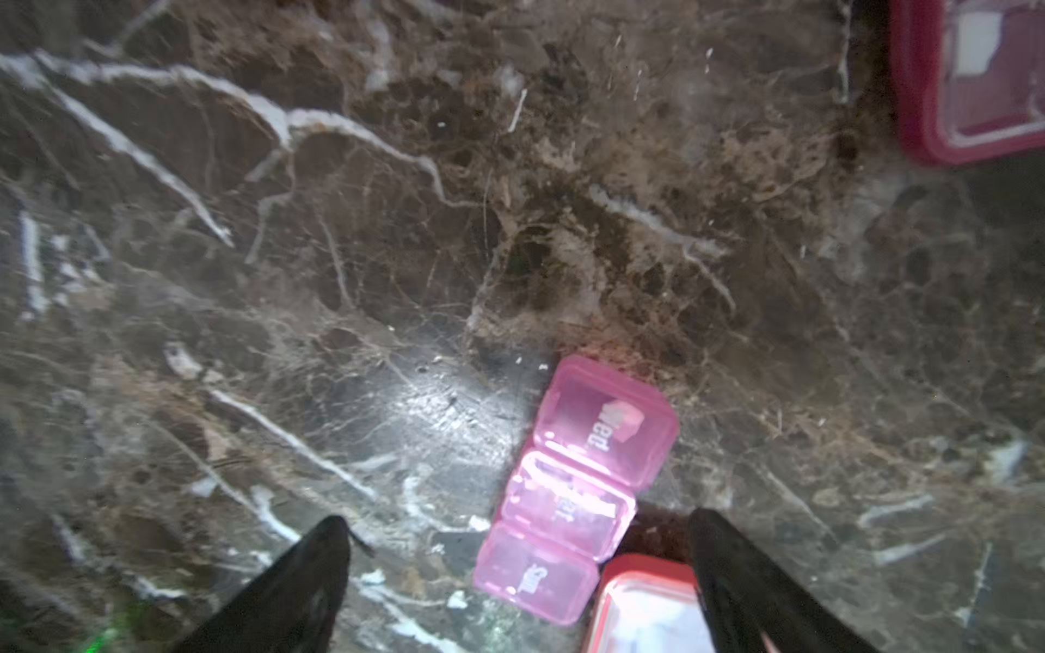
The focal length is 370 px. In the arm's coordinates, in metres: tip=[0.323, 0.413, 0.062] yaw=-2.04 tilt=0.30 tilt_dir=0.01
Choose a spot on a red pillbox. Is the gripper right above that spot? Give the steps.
Red pillbox: pixel (644, 605)
Going straight down, the gripper lands at: (534, 471)
Offset right in the image ≈ 0.040 m
Offset up in the image ≈ -0.049 m
Image right, in the arm's axes = (cos(yaw), sin(yaw)) = (cos(-2.04), sin(-2.04)) = (-0.452, -0.892)
Image up, in the arm's axes = (-sin(yaw), cos(yaw)) = (0.892, -0.452)
Move = offset right × image right + offset up × image up = 0.040 × (-0.452, -0.892) + (-0.049) × (0.892, -0.452) = (-0.062, -0.014) m
Target = tip + move = (0.323, 0.413) + (-0.062, -0.014) = (0.261, 0.399) m
Length of the move = √((-0.062)² + (-0.014)²) = 0.064 m
Lined up (within 0.02 m)? 0.064 ≥ 0.02, so no
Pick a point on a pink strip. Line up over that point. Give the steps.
Pink strip: pixel (576, 485)
Going straight down, the gripper lands at: (534, 471)
Offset right in the image ≈ 0.014 m
Offset up in the image ≈ -0.003 m
Image right, in the arm's axes = (cos(yaw), sin(yaw)) = (cos(-2.04), sin(-2.04)) = (-0.452, -0.892)
Image up, in the arm's axes = (-sin(yaw), cos(yaw)) = (0.892, -0.452)
Move = offset right × image right + offset up × image up = 0.014 × (-0.452, -0.892) + (-0.003) × (0.892, -0.452) = (-0.009, -0.011) m
Target = tip + move = (0.323, 0.413) + (-0.009, -0.011) = (0.314, 0.402) m
Length of the move = √((-0.009)² + (-0.011)²) = 0.014 m
Lined up before moving (within 0.02 m)? 0.014 < 0.02, so yes
